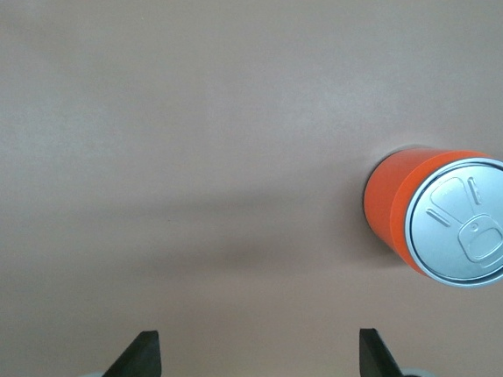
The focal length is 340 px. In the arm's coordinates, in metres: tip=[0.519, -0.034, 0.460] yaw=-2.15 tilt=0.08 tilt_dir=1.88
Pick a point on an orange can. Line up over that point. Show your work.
Orange can: pixel (456, 213)
Going straight down, the gripper lands at: (287, 198)
Gap right in the picture ≈ 0.213 m
Gap up in the picture ≈ 0.008 m (measured parallel to the ground, though from here the point appears below the landing spot)
Picture right, in the arm's axes = (cos(yaw), sin(yaw)) = (cos(-2.15), sin(-2.15)) = (-0.547, -0.837)
Picture up, in the arm's axes = (-sin(yaw), cos(yaw)) = (0.837, -0.547)
Move = gap right × picture right + gap up × picture up = 0.213 × (-0.547, -0.837) + 0.008 × (0.837, -0.547) = (-0.110, -0.183) m
New position = tip + move = (0.519, -0.034) + (-0.110, -0.183) = (0.409, -0.217) m
Distance to move = √((-0.110)² + (-0.183)²) = 0.214 m
Already lined up (within 0.02 m)? 0.214 ≥ 0.02, so no
